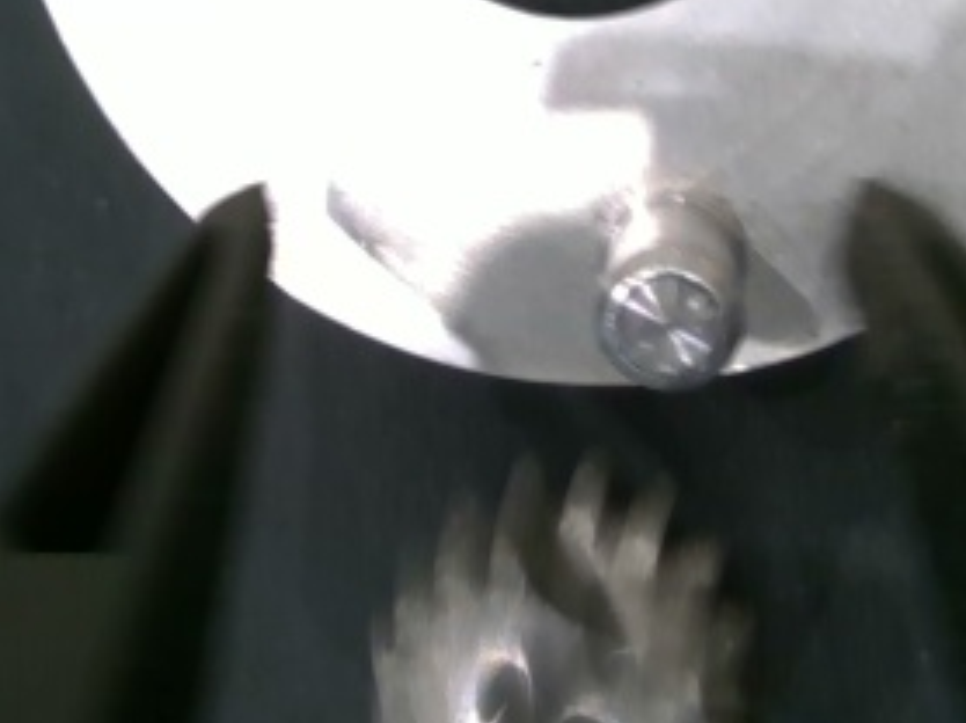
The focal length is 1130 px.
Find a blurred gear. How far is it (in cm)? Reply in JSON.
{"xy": [575, 676], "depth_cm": 13.2}
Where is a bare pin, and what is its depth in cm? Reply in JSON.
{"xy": [668, 297], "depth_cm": 11.1}
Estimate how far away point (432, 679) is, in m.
0.140
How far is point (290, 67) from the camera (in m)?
0.127
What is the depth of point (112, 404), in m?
0.091
